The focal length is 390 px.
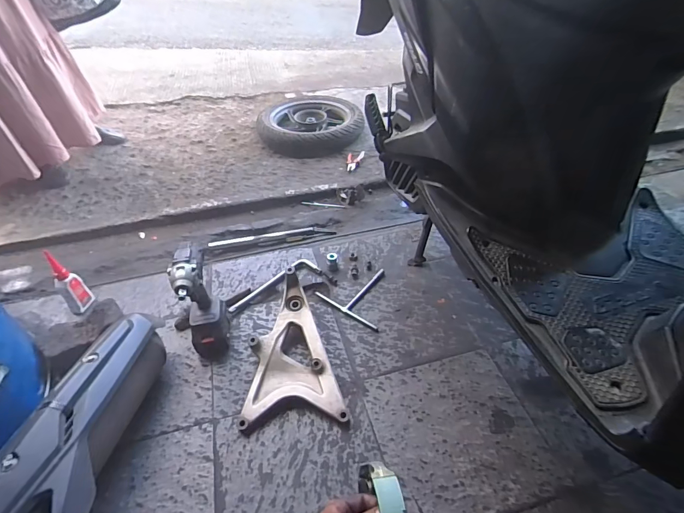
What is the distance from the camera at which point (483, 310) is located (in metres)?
0.93

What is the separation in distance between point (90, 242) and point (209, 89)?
127.5 centimetres

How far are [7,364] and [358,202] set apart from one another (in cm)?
101.6

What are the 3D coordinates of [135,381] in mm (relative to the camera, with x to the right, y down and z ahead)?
(-395, 239, 734)

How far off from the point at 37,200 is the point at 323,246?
1.12 m

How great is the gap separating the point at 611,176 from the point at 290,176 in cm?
111.3

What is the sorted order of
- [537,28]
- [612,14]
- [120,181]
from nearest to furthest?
[612,14], [537,28], [120,181]

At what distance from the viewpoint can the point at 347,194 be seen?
1.39 meters

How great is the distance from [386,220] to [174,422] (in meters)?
0.84

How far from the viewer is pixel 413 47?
690 millimetres

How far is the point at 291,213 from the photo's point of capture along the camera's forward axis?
135.6 centimetres

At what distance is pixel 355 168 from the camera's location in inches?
60.83

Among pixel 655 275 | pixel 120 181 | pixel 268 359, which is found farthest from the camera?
pixel 120 181

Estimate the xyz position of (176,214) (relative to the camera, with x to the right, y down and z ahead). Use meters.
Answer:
(-0.581, -0.146, 1.346)

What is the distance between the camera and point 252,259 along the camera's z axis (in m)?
1.12

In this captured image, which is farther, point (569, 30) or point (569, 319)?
point (569, 319)

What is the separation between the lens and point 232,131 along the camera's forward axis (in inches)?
71.74

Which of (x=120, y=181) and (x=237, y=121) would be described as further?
(x=237, y=121)

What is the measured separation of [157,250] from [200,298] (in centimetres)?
52.5

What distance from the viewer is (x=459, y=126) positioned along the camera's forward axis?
63.7cm

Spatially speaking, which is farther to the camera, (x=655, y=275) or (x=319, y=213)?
(x=319, y=213)

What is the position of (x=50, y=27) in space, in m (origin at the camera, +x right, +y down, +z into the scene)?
(-1.036, -0.816, 1.367)

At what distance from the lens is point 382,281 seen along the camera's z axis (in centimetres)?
102.0
